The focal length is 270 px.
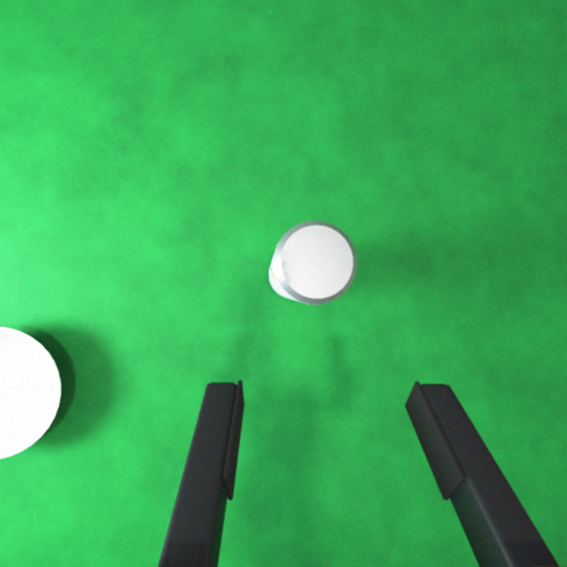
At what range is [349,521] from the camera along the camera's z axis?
0.298m

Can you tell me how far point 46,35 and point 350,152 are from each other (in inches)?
13.66

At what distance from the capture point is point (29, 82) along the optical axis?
0.285m

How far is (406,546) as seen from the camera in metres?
0.302

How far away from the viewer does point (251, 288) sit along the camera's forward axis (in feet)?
0.974

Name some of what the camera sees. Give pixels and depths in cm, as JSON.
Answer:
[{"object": "can", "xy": [313, 263], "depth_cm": 16.7}, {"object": "bowl", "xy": [25, 391], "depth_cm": 27.3}]

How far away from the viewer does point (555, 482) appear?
317mm

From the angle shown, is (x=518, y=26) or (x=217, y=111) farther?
(x=518, y=26)

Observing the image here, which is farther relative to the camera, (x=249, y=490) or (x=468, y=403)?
(x=468, y=403)

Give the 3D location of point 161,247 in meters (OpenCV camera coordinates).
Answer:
(-0.130, -0.038, 0.291)

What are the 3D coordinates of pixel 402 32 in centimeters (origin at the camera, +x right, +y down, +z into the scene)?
(13.9, -29.3, 31.8)

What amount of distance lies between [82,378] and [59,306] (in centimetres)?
7.8

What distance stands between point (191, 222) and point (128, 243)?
0.070m

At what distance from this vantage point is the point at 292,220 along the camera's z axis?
0.992 feet

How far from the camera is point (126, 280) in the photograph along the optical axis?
287 mm

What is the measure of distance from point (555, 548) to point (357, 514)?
239 mm

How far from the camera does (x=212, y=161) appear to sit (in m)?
0.297
